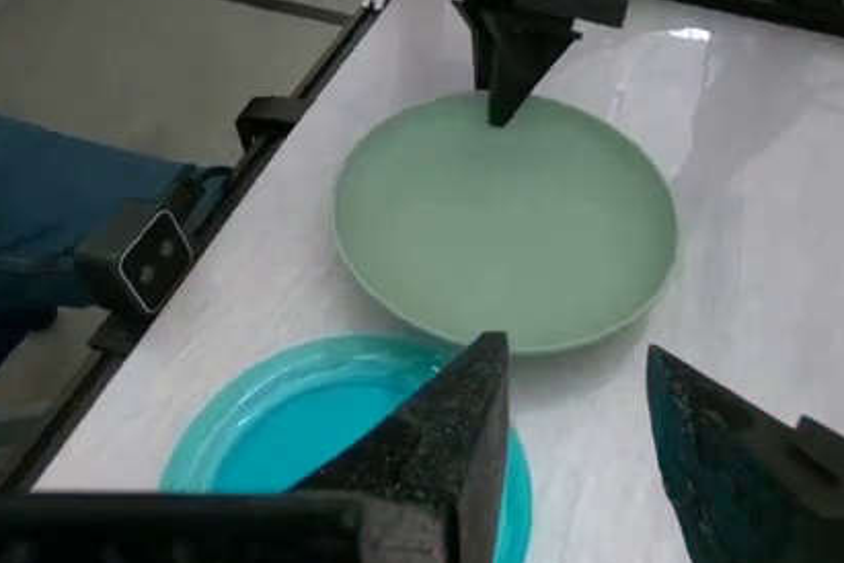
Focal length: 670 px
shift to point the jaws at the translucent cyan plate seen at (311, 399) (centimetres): 10.3 to the left and 12.4 down
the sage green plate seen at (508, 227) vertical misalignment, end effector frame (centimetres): 7.4 down
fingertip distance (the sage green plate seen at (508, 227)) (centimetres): 28.5
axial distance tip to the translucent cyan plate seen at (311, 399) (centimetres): 17.3
